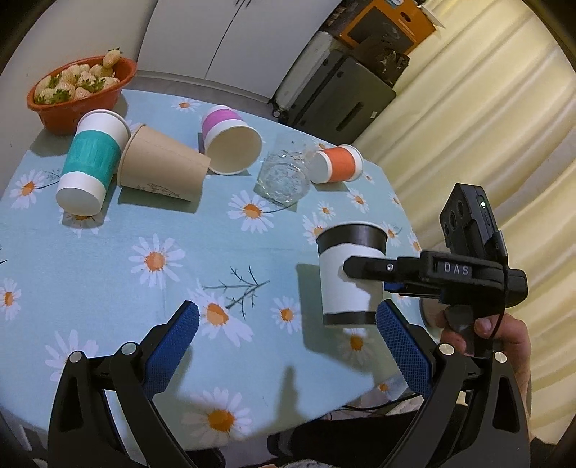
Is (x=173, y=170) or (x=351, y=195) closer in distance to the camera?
(x=173, y=170)

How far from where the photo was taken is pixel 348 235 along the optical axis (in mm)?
193

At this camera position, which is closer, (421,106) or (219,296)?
(219,296)

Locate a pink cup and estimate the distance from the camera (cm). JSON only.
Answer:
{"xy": [230, 140], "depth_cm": 23.5}

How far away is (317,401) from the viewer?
0.186 meters

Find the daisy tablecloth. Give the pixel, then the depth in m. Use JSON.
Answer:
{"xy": [144, 230], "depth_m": 0.186}

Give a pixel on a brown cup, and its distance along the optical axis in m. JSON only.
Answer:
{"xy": [161, 167], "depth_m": 0.175}

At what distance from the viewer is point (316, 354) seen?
0.216 meters

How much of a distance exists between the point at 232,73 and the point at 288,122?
1.728 feet

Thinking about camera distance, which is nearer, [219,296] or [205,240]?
[219,296]

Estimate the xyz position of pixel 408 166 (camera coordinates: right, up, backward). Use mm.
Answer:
(609, 380, -973)

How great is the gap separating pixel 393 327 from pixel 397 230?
0.418 m

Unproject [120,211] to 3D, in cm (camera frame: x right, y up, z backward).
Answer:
(-17.2, 2.9, -17.8)

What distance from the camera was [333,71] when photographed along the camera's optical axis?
0.896m

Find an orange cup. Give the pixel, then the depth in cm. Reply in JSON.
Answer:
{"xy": [338, 163], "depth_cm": 34.3}

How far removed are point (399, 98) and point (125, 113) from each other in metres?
1.259

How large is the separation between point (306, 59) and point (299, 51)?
0.305 feet

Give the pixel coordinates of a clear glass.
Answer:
[284,174]

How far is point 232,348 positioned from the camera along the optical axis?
0.585 ft

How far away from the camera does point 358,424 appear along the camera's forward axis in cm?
33.9

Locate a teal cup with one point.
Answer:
(89, 161)

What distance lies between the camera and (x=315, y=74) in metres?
1.004

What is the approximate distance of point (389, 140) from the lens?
1.039 meters
